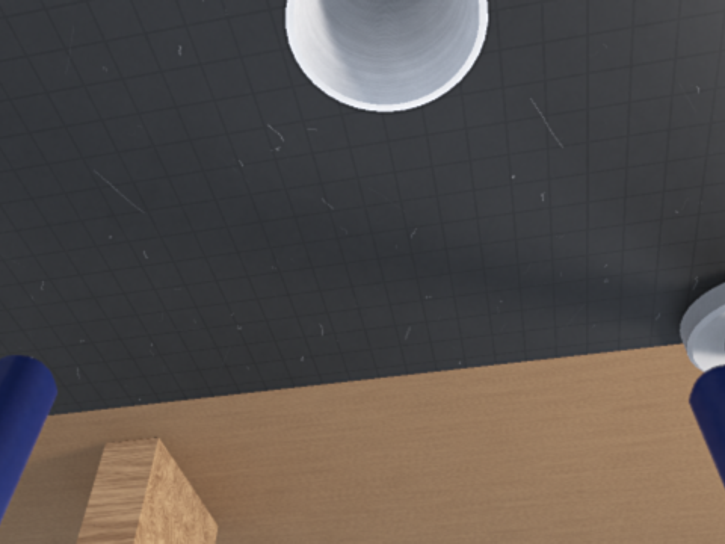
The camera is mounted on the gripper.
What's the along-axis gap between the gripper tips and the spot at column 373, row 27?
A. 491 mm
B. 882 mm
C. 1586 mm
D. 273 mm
D
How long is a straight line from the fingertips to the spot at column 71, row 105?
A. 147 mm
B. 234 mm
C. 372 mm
C
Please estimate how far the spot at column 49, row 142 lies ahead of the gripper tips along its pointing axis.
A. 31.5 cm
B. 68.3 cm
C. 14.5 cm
A
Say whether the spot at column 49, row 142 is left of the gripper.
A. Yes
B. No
A
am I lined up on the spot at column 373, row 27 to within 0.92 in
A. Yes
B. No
B
